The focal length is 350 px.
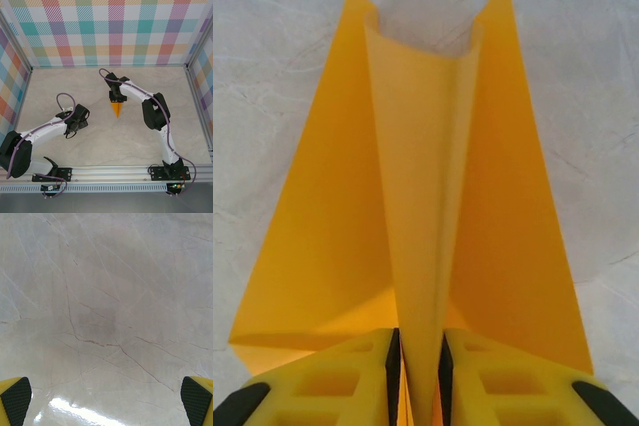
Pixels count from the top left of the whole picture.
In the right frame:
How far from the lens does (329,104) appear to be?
10.2 cm

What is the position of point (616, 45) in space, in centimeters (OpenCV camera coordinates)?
(5.6, -4.9, 10.3)

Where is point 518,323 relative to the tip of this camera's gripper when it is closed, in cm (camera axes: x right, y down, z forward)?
(3.2, 0.1, 2.2)

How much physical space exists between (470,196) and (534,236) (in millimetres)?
24

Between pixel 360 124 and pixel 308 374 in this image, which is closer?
pixel 308 374

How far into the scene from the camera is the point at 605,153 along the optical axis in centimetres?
10.9

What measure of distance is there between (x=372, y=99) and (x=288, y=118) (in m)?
0.026

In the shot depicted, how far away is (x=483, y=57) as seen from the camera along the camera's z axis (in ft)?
0.333

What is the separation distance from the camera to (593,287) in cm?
11.6

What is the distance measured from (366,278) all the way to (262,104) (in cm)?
6.1

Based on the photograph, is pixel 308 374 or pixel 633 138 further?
pixel 633 138

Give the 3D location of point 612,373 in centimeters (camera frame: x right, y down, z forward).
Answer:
(6.4, 5.5, 12.2)

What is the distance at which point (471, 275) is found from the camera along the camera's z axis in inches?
4.39

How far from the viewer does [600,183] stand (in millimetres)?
110

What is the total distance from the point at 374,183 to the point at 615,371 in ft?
0.342

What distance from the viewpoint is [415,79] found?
0.100 meters

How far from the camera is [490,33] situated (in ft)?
0.331

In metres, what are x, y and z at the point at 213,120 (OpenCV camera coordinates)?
(-0.064, -0.028, 0.102)

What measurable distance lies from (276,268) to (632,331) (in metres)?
0.120

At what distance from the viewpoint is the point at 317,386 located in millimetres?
68

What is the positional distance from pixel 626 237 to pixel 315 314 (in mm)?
104

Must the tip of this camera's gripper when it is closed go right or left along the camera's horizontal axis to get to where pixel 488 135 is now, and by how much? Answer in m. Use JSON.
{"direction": "right", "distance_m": 0.021}

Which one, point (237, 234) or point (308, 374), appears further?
point (237, 234)

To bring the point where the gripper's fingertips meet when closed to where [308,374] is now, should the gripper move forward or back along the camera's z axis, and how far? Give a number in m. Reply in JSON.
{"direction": "back", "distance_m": 0.026}

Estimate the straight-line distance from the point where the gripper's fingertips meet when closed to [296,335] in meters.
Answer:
0.046
